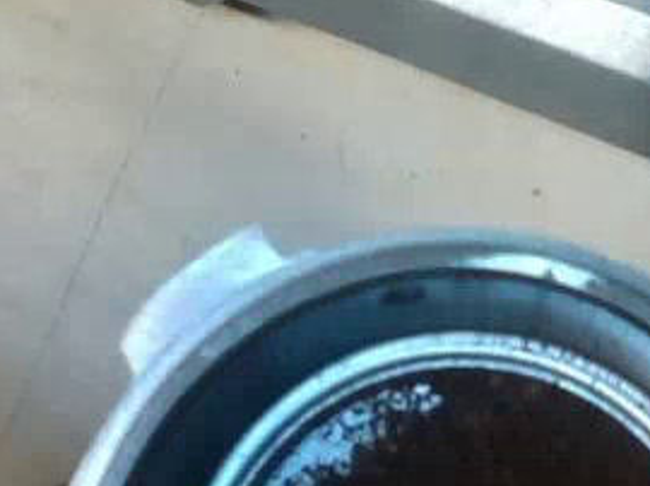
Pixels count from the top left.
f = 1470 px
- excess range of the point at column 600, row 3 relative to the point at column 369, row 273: 13.7 cm
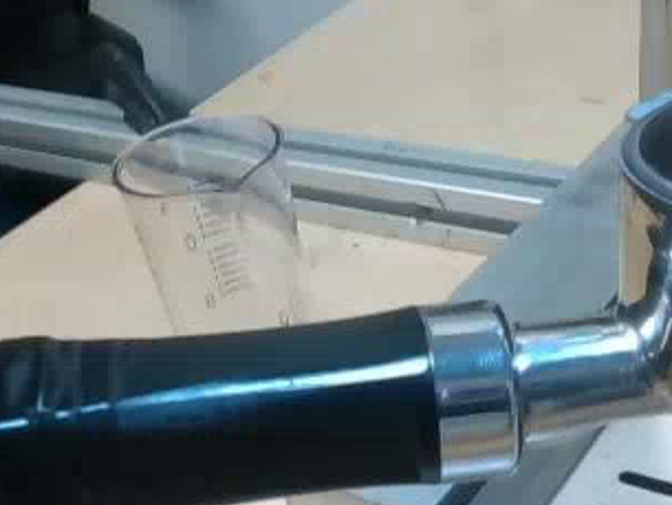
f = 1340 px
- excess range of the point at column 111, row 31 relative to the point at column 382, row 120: 80.2 cm
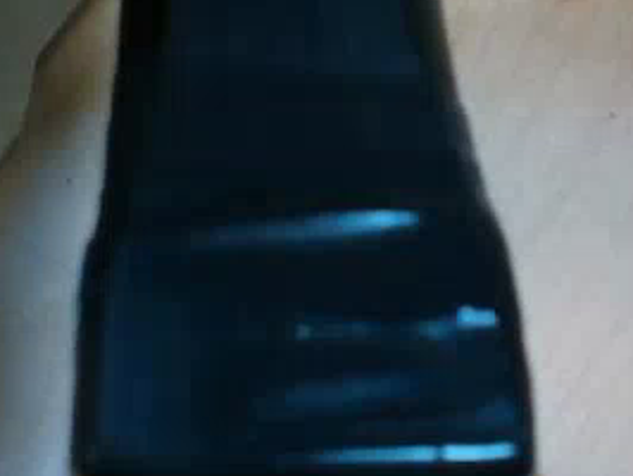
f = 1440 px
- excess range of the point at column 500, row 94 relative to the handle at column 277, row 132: 19.6 cm
